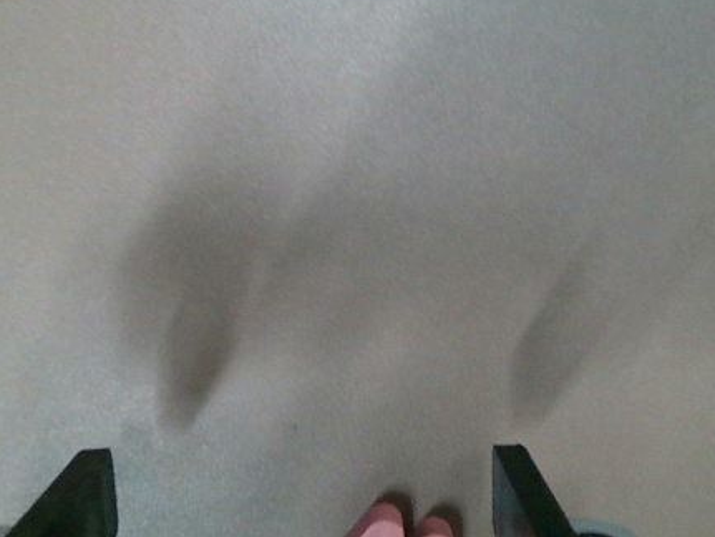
<question>Estimate the camera's range to the spot at <493, 309>. (Unit: centimeters)</question>
<answer>About 16.7 cm</answer>
<question>How far is the spot at <72, 320> to the spot at <133, 373>, in centimeters?</question>
<answer>About 2.1 cm</answer>
<question>Guess how far the spot at <543, 201> is from the lens. (Unit: centimeters)</question>
<answer>About 16.2 cm</answer>
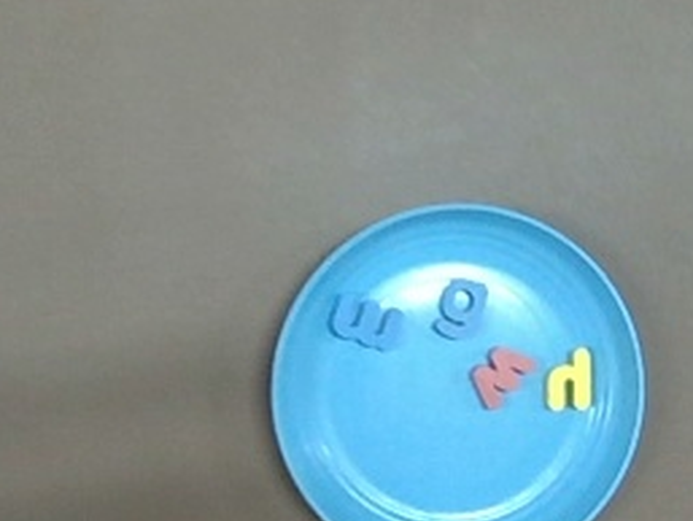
<question>Estimate the camera's range to the spot at <643, 419>. (Unit: centimeters)</question>
<answer>About 55.9 cm</answer>
<question>How far is the spot at <119, 98> to the spot at <244, 163>, in centimeters?</question>
<answer>About 7.7 cm</answer>
<question>Guess how far the spot at <467, 209> is from the lens. (Unit: centimeters)</question>
<answer>About 55.6 cm</answer>
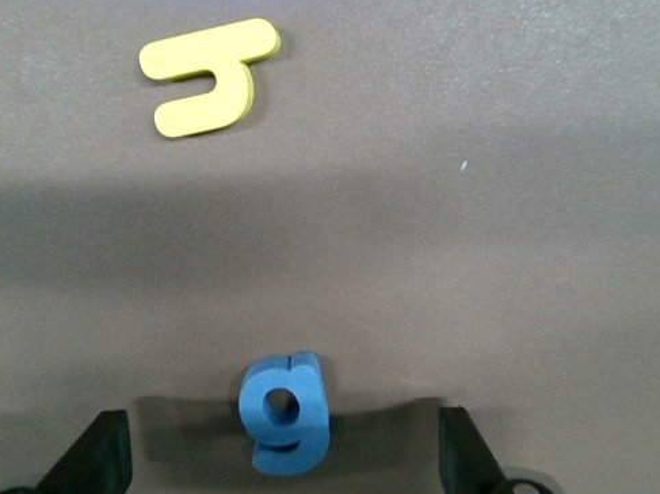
<question>Estimate the camera's range to the spot at <358, 368>. (Unit: centimeters)</question>
<answer>About 15.0 cm</answer>
<question>How far is the spot at <4, 142> to the spot at <251, 447>, in centimeters?</question>
<answer>About 10.9 cm</answer>
<question>Guess how far the spot at <180, 108> is from the lens. (Unit: centimeters)</question>
<answer>About 12.6 cm</answer>
